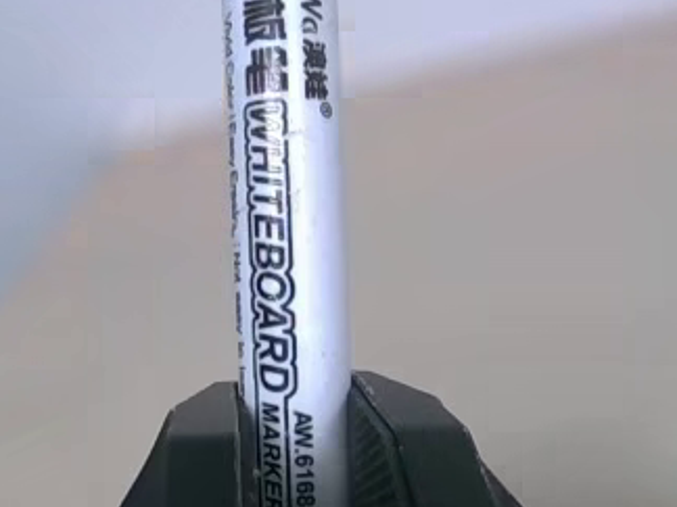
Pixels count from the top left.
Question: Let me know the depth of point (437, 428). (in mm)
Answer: Roughly 78 millimetres.

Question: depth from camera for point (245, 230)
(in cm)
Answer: Point (245, 230) sits about 9.0 centimetres away.

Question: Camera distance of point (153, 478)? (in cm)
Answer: 7.0 centimetres or so.

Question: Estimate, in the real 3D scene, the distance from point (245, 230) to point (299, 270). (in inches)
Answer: About 0.3 inches.

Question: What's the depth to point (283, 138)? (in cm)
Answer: About 9.0 centimetres from the camera.

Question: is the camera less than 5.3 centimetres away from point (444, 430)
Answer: no

